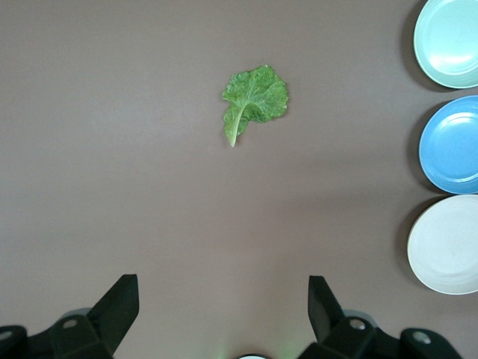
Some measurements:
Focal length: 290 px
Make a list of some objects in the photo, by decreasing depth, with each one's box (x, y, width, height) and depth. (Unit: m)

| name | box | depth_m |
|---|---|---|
| white plate | [408, 194, 70, 101] | 0.627 |
| blue plate | [419, 96, 59, 98] | 0.591 |
| green lettuce leaf | [222, 65, 66, 82] | 0.583 |
| mint green plate | [414, 0, 64, 88] | 0.555 |

